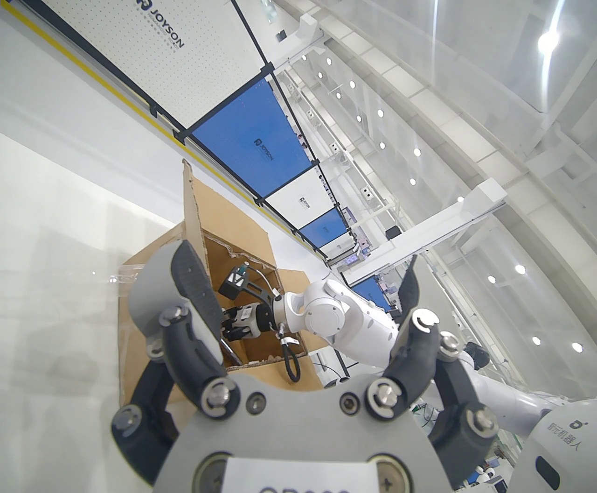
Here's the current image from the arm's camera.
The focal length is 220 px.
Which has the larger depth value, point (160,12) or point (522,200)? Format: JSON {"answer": "point (522,200)"}
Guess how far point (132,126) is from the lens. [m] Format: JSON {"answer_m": 1.66}
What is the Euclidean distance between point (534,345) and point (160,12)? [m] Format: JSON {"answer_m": 9.05}
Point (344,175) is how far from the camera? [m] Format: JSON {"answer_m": 7.14}
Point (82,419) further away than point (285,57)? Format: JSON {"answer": false}
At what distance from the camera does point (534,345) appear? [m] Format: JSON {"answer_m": 5.24}
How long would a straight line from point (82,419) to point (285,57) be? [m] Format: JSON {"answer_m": 8.51}
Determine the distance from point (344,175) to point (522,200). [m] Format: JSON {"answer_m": 4.45}
